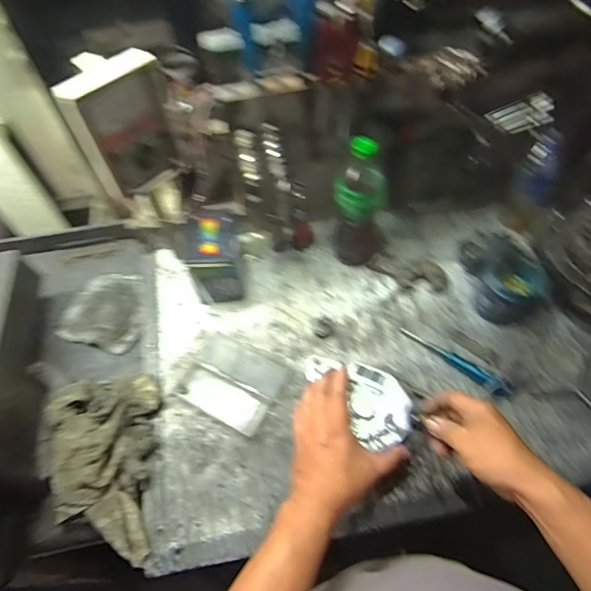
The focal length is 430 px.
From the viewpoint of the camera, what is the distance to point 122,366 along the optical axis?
2.641ft

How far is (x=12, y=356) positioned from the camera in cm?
67.8

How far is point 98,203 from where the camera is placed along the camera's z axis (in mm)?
1374

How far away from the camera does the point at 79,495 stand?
2.142 ft

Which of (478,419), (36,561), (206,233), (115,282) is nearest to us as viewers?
(478,419)

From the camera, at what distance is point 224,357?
30.81 inches

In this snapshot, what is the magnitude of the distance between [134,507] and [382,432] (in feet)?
1.317

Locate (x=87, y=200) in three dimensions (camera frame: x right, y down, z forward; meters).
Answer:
(-0.669, -0.305, 1.391)

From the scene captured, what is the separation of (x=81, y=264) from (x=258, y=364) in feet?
1.579

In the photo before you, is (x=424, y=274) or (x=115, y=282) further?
(x=115, y=282)

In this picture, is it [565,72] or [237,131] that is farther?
[565,72]

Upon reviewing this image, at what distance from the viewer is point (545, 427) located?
0.689m

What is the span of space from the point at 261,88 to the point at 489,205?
21.77 inches

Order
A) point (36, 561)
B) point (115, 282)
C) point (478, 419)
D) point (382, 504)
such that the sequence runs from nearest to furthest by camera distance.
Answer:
point (478, 419)
point (382, 504)
point (115, 282)
point (36, 561)

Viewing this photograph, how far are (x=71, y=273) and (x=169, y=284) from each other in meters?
0.239

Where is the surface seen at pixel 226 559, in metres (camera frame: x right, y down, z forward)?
(-0.099, 0.376, 0.615)

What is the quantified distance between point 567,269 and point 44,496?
0.932 metres

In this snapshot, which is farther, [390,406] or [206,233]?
[206,233]

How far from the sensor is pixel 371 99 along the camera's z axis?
26.21 inches

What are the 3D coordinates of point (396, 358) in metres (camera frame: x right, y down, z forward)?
(0.179, 0.112, 0.771)

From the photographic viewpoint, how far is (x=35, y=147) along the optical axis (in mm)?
1253

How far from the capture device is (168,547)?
629mm

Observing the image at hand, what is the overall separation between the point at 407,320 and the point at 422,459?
0.246 m
